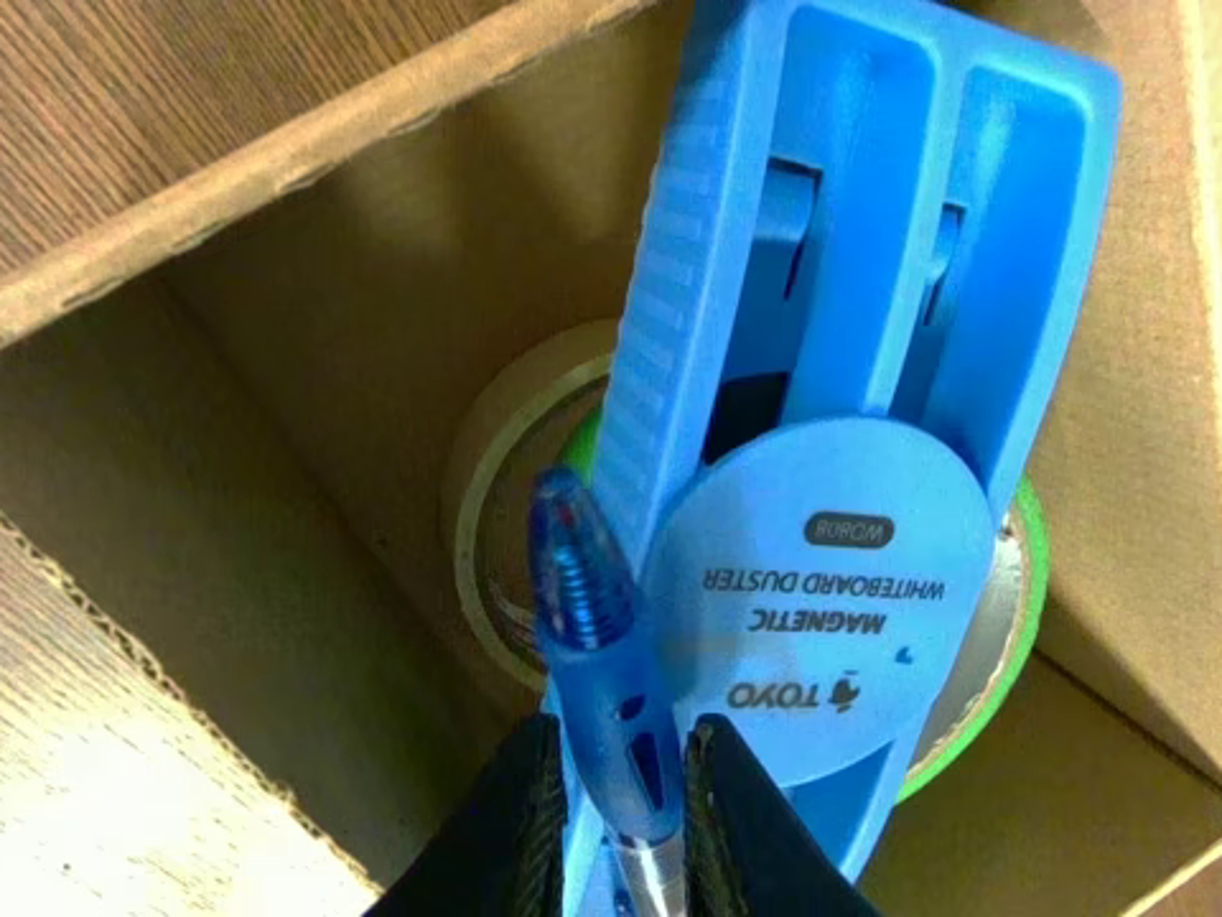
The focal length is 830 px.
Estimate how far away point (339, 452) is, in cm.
18.0
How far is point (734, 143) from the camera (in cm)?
8.5
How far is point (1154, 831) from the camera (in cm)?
17.2
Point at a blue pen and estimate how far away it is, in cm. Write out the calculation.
Pixel: (596, 640)
Edges: (560, 708), (660, 679)
Apparent size = √((660 − 560)² + (708 − 679)²) = 104 px
Actual size ≈ 1.1 cm
Distance = focal length × actual size / apparent size = 830 × 1.1 / 104 = 8.8 cm
